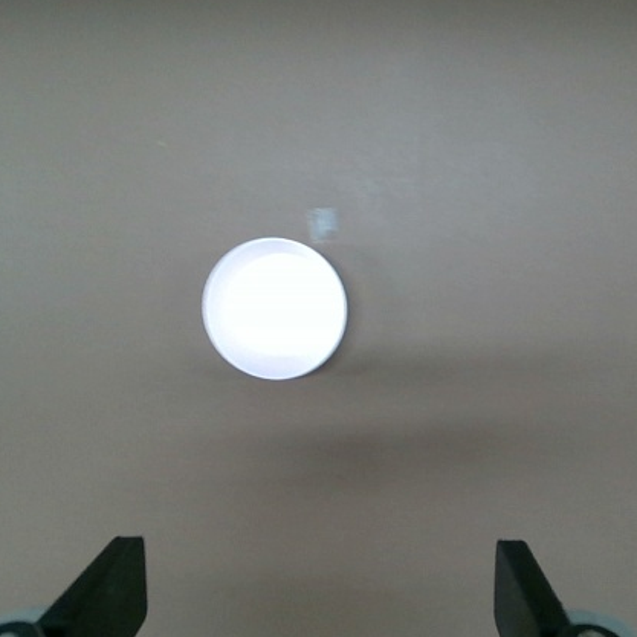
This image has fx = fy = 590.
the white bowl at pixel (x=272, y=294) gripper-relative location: left: 7.0 cm, then up: 6.0 cm, then forward: 38.0 cm
